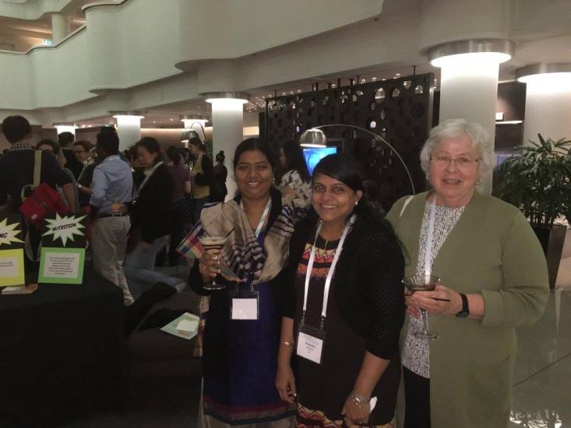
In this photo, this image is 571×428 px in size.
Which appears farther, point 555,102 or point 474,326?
point 555,102

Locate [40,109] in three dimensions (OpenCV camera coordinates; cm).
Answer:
(-1013, -434, 1741)

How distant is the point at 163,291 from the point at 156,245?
1.47 m

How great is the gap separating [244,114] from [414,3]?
40.7ft

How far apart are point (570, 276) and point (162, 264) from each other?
5.45m

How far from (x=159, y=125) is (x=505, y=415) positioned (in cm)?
2067

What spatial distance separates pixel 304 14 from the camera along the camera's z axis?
245 inches

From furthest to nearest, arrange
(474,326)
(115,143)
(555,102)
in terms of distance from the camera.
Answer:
(555,102), (115,143), (474,326)

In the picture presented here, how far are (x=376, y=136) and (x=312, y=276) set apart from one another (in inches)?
184

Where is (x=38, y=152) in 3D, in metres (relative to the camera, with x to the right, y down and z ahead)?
(-1.93, -0.48, 3.28)

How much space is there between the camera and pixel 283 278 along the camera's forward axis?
1.72 m

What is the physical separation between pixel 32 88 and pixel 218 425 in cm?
1947

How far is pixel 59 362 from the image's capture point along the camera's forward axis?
209 centimetres

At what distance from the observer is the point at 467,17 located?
13.4ft

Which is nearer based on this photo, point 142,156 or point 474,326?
point 474,326

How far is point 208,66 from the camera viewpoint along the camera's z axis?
326 inches

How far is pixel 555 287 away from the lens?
4988 millimetres

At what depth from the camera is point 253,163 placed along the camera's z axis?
5.85 feet

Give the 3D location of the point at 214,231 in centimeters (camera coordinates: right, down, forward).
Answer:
(-29, 7, 174)

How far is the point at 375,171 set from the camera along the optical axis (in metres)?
6.49

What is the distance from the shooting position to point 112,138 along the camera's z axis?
3.85 m

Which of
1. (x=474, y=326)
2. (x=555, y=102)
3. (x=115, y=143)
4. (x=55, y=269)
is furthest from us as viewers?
(x=555, y=102)
